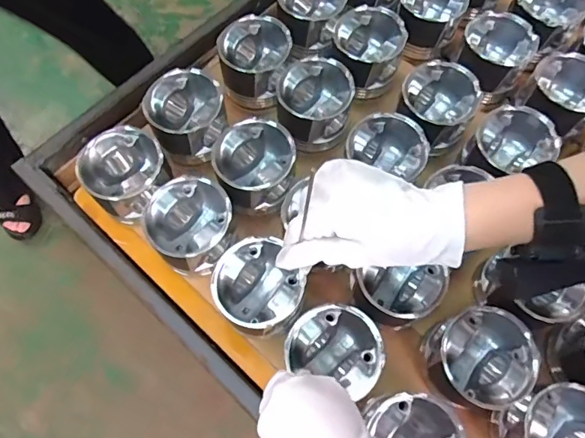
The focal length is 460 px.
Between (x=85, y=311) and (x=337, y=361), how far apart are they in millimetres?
905

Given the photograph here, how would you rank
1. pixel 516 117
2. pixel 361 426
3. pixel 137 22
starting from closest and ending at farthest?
pixel 361 426, pixel 516 117, pixel 137 22

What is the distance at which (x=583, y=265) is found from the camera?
345 mm

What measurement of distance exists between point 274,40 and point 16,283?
964 mm

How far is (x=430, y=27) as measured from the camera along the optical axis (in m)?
0.61

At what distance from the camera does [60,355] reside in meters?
1.12

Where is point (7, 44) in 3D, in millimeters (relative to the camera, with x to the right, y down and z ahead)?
(-814, -499, 1321)

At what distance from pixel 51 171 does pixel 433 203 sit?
49.5cm

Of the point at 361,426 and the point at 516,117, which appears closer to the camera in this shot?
the point at 361,426

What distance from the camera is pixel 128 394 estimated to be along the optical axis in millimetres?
1113

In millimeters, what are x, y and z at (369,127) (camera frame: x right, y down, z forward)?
(90, -108, 543)

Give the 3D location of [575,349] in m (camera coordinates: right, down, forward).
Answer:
(0.293, 0.135, 0.478)

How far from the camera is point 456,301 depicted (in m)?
0.54

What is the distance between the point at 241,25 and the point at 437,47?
27.0cm

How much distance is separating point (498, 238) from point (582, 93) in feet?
1.23

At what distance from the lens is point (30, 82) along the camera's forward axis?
1420mm

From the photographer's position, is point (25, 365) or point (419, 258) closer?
point (419, 258)

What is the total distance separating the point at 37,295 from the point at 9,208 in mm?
229

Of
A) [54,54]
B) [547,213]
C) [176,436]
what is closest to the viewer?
[547,213]

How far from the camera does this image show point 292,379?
0.38 m

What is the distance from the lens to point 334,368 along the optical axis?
18.81 inches

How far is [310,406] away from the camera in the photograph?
353mm

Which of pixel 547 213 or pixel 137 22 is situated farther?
pixel 137 22
